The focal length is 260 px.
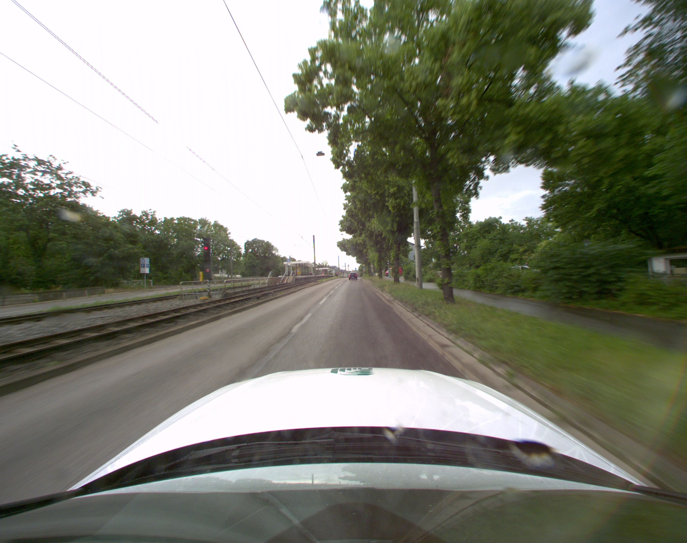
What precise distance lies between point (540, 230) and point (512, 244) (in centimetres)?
443

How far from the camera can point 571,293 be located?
8.46 m

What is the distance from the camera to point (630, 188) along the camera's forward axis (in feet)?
49.1

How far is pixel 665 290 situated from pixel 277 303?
45.7 feet

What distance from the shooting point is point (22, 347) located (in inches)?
222

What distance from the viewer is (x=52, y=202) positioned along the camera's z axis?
28.7 m

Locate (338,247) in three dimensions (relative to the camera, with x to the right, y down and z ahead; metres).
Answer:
(-2.06, -4.46, 51.23)

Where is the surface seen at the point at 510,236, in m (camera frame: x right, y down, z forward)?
(21.88, -4.47, 34.65)

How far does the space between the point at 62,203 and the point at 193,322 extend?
34290mm

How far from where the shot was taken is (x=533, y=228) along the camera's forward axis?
1424 inches

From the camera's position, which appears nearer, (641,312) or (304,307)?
(641,312)

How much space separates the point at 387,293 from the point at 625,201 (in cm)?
1576

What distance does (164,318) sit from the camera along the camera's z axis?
9415 millimetres

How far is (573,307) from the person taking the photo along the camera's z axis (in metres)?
8.14

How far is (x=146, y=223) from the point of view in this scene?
46.7 metres

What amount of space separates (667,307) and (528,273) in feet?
16.4

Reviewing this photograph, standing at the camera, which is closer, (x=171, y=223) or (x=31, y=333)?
(x=31, y=333)

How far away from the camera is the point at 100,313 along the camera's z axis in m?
11.1

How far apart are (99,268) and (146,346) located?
33.1 meters

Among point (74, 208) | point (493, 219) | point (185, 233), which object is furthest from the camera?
point (185, 233)

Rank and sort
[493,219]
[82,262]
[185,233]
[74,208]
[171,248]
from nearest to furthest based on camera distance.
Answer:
1. [74,208]
2. [82,262]
3. [493,219]
4. [171,248]
5. [185,233]

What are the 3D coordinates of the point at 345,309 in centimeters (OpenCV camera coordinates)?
(-10, 160, 1071)

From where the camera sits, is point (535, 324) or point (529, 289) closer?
point (535, 324)
